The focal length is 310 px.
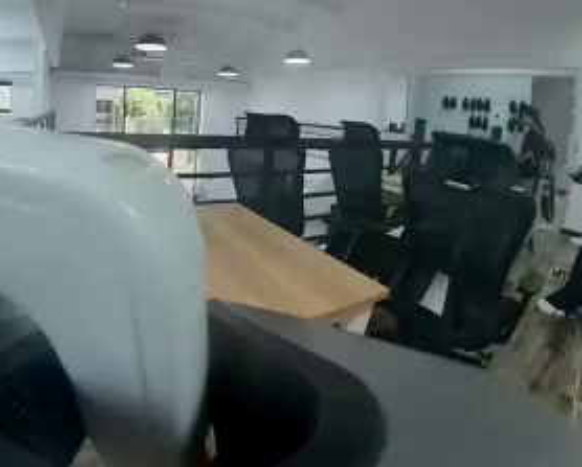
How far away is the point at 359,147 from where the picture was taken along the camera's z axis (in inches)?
81.72

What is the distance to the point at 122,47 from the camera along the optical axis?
17.788 feet

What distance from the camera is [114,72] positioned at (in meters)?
5.540

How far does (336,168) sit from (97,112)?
615.8 centimetres

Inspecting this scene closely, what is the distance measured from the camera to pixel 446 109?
6.096m

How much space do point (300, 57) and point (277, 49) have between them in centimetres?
148.1

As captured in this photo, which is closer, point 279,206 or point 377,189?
point 279,206

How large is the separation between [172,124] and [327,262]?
266.68 inches

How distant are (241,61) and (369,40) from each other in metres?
3.092

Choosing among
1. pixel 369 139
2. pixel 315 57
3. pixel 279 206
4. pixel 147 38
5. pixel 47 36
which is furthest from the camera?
pixel 315 57

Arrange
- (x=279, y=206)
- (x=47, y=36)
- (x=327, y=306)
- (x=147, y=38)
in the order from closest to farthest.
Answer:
(x=327, y=306) → (x=279, y=206) → (x=47, y=36) → (x=147, y=38)

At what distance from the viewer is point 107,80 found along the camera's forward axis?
217.78 inches

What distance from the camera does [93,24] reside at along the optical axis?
4.583 metres

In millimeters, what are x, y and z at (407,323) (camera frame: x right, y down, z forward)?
(515, 398, 1495)

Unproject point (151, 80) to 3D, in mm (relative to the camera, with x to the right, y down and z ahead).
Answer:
(-2944, -3361, 5957)

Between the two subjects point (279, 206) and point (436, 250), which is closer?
point (436, 250)

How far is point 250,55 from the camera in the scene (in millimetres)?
6847

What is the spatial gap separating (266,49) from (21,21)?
5.439 m

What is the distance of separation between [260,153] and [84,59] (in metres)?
6.251

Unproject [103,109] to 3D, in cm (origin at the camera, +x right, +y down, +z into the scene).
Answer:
(-401.9, -263.7, 570.7)

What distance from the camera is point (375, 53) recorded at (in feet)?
17.977

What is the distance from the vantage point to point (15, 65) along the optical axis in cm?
351.2

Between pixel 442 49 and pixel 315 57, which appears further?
pixel 315 57
